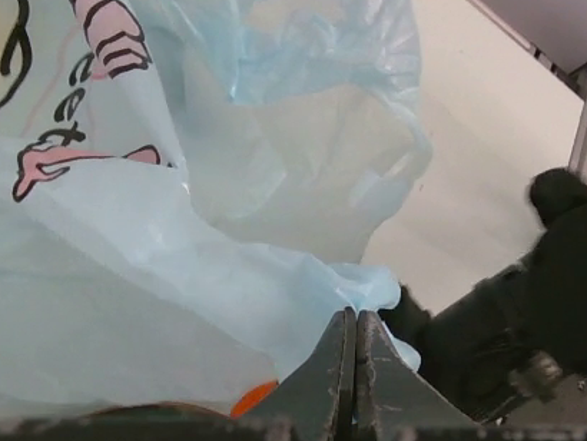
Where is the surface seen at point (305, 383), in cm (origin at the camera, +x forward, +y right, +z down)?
(9.5, 0.2, 2.8)

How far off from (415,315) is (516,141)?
42.3cm

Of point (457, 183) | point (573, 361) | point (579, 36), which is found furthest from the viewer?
point (579, 36)

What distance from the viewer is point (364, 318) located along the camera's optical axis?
135 millimetres

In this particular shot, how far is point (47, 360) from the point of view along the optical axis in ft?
1.176

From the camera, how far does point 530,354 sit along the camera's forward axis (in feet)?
0.731

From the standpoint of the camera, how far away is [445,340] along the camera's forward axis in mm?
251

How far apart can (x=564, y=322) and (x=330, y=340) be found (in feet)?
0.275

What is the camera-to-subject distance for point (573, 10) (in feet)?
2.272

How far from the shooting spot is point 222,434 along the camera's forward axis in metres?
0.034

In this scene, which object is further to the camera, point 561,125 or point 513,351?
point 561,125

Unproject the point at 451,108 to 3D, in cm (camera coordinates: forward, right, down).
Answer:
(59.2, 17.0, -12.0)

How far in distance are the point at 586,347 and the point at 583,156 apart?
1.892ft

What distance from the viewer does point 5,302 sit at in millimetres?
354

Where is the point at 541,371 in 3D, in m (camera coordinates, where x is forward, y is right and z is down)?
(0.222, 0.105, 0.064)

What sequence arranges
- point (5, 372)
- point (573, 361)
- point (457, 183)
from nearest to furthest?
point (573, 361), point (5, 372), point (457, 183)

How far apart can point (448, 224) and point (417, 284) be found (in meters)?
0.077

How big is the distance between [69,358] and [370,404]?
12.62 inches

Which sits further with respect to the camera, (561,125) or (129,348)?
(561,125)

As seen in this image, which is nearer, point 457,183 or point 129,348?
point 129,348

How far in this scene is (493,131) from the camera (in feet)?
1.991

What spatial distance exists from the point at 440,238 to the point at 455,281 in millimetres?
44

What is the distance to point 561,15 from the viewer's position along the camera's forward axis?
0.704 meters
